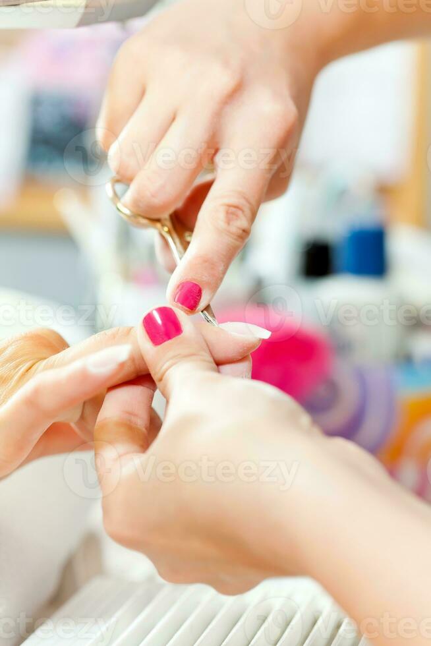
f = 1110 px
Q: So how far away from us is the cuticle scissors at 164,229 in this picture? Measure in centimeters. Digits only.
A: 51.0
